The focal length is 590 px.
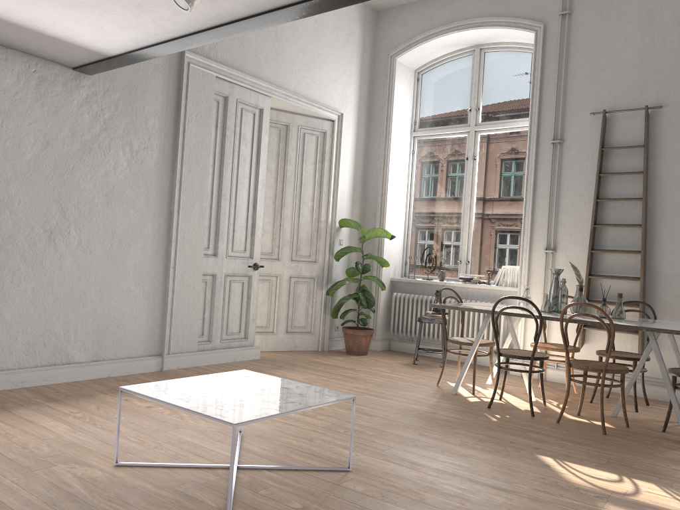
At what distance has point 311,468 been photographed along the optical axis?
10.0ft

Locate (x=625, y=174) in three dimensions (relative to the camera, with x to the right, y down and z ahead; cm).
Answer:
(282, -84, 581)

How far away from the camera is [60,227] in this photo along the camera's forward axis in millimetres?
4583

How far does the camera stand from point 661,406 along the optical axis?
17.2 feet

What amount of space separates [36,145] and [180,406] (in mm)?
2797

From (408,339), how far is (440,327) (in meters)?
0.62

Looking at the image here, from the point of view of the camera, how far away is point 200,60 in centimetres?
552

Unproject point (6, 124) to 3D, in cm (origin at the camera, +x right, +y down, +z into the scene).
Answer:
(-240, -97, 423)

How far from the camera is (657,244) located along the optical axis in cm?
562

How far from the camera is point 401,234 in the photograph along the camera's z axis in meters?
7.83

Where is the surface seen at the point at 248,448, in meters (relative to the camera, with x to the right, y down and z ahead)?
(-0.52, 1.07, 3.34)

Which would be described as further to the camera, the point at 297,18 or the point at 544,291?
the point at 544,291

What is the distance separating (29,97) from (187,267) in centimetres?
195

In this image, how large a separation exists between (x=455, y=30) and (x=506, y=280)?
3.03 meters

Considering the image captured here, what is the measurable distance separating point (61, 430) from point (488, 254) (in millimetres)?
5201

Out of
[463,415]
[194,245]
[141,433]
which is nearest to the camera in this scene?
[141,433]

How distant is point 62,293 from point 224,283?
167 centimetres

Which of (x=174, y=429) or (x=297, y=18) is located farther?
(x=174, y=429)

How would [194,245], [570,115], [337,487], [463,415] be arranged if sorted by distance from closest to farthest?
[337,487]
[463,415]
[194,245]
[570,115]

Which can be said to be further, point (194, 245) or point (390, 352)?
point (390, 352)

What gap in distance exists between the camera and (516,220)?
6.99 m

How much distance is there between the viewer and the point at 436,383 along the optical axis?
5.62 m

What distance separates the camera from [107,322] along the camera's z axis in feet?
16.2
